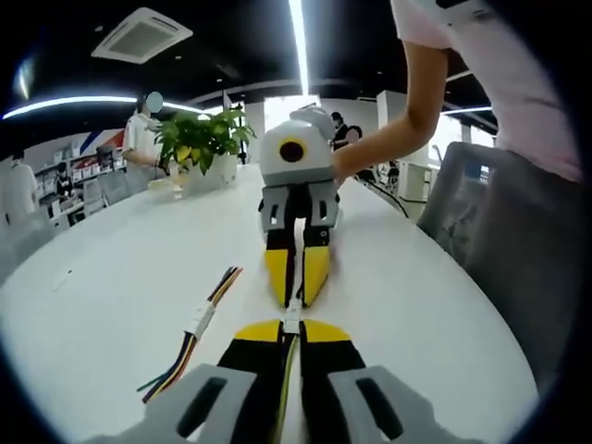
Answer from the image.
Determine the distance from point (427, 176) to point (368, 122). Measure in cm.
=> Approximately 265 cm.
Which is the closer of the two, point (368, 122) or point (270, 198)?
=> Point (270, 198).
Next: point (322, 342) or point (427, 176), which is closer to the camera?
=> Point (322, 342).
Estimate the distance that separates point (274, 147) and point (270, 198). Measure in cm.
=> Approximately 5 cm.
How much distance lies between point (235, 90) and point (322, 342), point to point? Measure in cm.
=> Approximately 592 cm.
